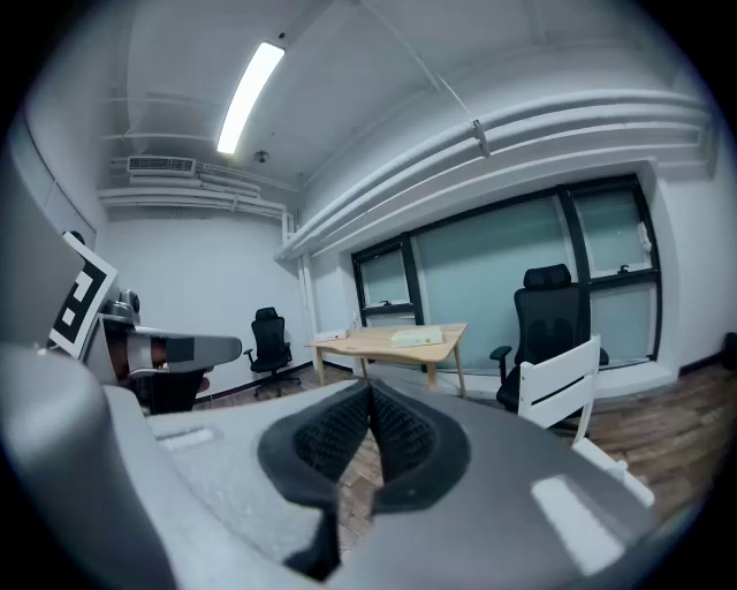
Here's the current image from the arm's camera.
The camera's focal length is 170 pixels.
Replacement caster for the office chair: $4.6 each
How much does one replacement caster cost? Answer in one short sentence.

One replacement caster costs $4.6.

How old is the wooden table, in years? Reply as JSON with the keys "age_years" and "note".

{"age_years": null, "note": "The table's age can't be told from the photo."}

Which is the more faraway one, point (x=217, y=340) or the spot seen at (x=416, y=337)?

The spot seen at (x=416, y=337)

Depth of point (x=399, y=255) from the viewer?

2.21 metres

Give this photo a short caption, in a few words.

Gripper's view of a white-walled office

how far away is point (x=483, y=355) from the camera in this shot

1.62 metres

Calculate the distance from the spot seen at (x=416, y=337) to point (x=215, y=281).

2.78 metres

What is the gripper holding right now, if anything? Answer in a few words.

Nothing, it's empty.

